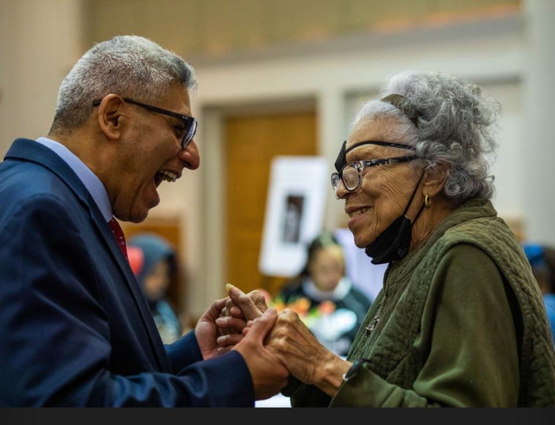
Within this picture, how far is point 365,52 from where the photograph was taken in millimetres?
6578

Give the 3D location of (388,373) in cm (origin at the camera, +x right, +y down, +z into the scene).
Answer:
(26, 37, 163)

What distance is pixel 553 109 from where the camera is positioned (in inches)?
226

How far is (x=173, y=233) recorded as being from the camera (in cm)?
790

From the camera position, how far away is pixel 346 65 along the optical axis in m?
6.69

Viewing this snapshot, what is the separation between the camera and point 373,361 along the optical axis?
5.41 ft

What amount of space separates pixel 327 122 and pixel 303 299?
2571 mm

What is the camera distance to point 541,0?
18.9 feet

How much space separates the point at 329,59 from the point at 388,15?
69cm

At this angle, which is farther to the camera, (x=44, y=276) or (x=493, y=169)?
(x=493, y=169)

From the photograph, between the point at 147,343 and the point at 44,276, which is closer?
the point at 44,276

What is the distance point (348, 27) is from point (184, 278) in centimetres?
319

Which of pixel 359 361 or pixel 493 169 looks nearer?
pixel 359 361

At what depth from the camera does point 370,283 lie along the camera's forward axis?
4996mm

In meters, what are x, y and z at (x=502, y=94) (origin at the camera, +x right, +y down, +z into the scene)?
(1.95, -1.02, 6.09)

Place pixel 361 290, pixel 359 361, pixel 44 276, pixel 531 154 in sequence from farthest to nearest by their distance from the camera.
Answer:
pixel 531 154 > pixel 361 290 > pixel 359 361 > pixel 44 276

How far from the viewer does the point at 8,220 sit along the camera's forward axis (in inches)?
53.6

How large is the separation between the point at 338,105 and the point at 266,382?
17.7 ft

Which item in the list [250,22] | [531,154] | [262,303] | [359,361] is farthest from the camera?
[250,22]

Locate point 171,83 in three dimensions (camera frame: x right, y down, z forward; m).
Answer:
(-0.26, -0.32, 1.73)

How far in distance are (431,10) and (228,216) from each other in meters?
3.13

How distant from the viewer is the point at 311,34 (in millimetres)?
6906

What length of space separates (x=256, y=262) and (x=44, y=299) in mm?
6494
